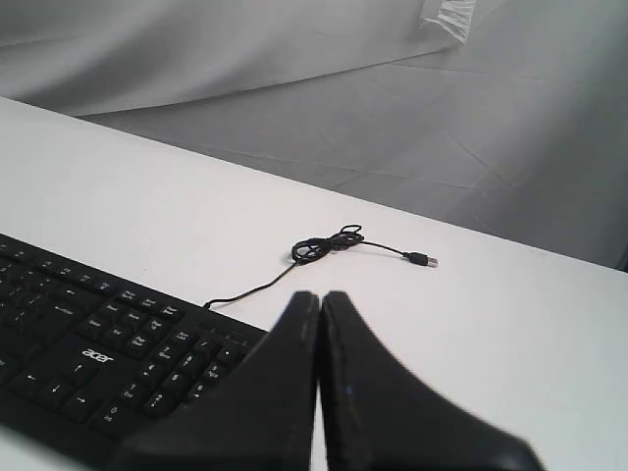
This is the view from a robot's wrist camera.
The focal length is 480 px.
Prompt: What depth does the camera see the keyboard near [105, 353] at?
Response: Looks like 34.3 cm.

Prompt: Find the gripper displacement, left-right and up-down in the camera view, that aligns it with the keyboard.
Response: Go 14.6 cm left and 13.7 cm down.

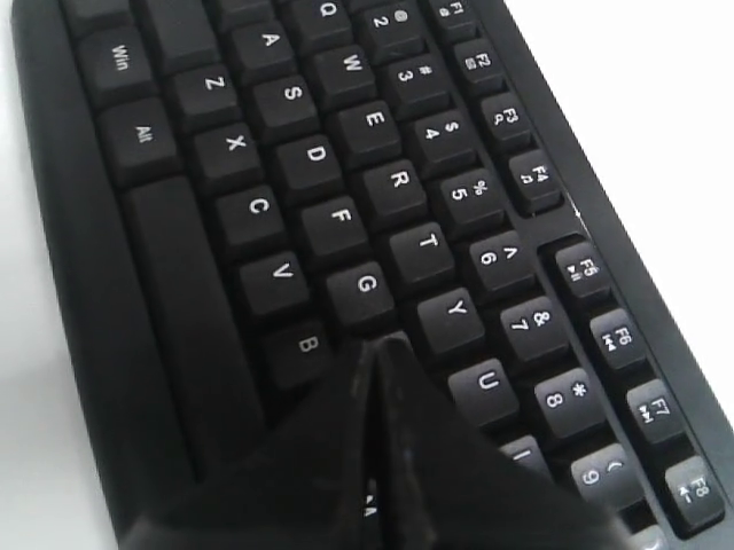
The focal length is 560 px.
Prompt: What depth does the camera see the keyboard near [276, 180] at?
Response: Looks like 14.9 cm.

Prompt: Find the gripper displacement, left-right and up-down in the camera view, that aligns it with the keyboard.
Response: Go 2.5 cm left and 3.9 cm up.

